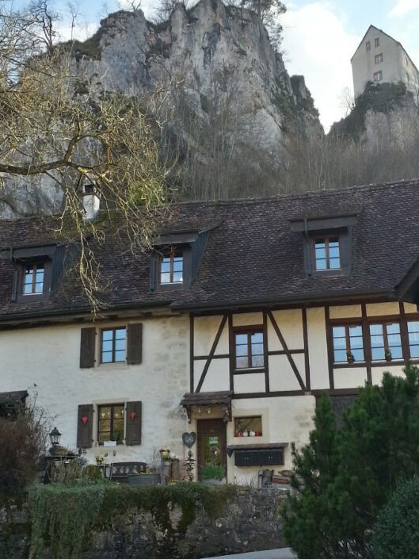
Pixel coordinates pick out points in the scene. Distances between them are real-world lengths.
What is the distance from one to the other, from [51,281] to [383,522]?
1816 cm

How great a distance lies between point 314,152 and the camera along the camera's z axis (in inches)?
1843

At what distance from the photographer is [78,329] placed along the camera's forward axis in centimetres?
2235

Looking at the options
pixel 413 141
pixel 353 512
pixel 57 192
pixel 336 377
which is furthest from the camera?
pixel 413 141

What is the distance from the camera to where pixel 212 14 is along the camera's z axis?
203 ft

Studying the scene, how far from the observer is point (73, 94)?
39.8 feet

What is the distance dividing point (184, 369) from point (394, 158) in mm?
27621

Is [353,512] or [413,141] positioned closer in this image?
[353,512]

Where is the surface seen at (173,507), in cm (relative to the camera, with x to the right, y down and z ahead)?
(-67, 425, 1546)

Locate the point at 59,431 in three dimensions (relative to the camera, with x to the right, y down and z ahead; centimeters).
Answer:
(-382, 386, 2090)

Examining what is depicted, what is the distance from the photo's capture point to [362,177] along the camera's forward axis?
4392cm

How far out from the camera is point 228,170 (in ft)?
151

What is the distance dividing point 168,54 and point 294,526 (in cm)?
5429

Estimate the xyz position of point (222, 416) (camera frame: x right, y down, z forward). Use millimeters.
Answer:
(336, 3458, 20947)

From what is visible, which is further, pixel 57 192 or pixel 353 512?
pixel 57 192

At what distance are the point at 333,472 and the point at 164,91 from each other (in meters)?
6.30

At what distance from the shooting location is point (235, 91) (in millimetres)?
55033

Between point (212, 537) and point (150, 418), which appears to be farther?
point (150, 418)

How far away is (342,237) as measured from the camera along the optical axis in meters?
21.8

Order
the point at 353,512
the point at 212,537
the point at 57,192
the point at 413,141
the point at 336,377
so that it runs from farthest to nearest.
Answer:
the point at 413,141 → the point at 57,192 → the point at 336,377 → the point at 212,537 → the point at 353,512

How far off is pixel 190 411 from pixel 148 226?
1021cm

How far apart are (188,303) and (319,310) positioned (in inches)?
131

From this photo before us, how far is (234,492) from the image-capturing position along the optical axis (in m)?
15.8
